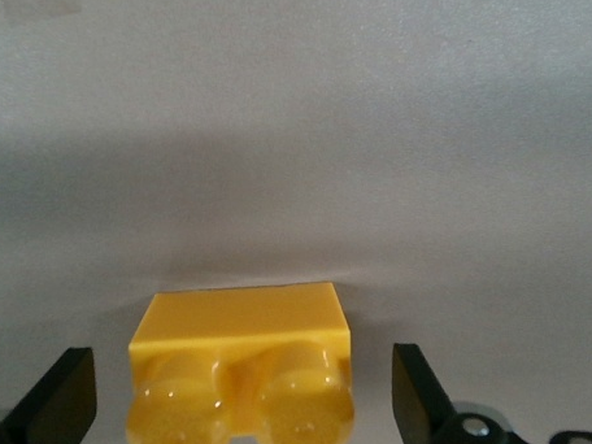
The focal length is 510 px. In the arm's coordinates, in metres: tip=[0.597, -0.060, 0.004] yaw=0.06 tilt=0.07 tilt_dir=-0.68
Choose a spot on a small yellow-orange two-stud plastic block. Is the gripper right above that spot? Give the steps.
Small yellow-orange two-stud plastic block: pixel (243, 361)
Where the gripper would land: (246, 355)
Gap right in the picture ≈ 0.000 m
Gap up in the picture ≈ 0.009 m
Picture right, in the arm's axes = (cos(yaw), sin(yaw)) = (cos(0.06), sin(0.06)) = (0.998, 0.060)
Picture up, in the arm's axes = (-sin(yaw), cos(yaw)) = (-0.060, 0.998)
Move = gap right × picture right + gap up × picture up = 0.000 × (0.998, 0.060) + 0.009 × (-0.060, 0.998) = (-0.001, 0.009) m
New position = tip + move = (0.597, -0.060) + (-0.001, 0.009) = (0.596, -0.051) m
Length of the move = √((-0.001)² + 0.009²) = 0.009 m
Lined up (within 0.02 m)? 0.009 < 0.02, so yes
